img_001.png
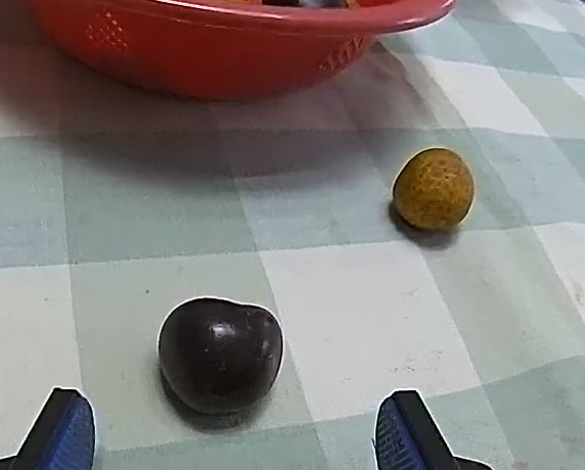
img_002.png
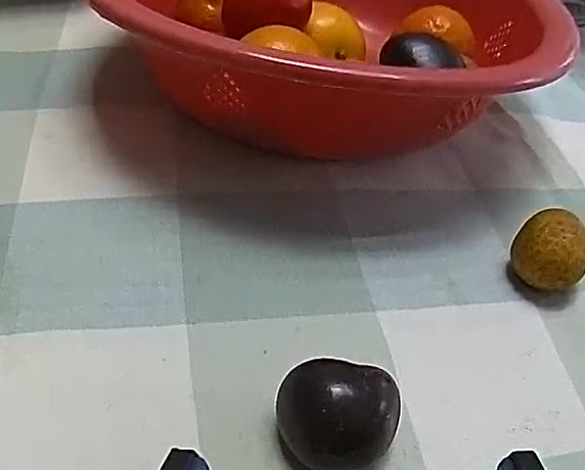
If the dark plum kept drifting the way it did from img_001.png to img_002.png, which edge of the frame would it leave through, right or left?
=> Right.
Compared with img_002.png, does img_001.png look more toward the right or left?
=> Right.
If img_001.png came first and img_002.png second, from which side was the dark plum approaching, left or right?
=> Left.
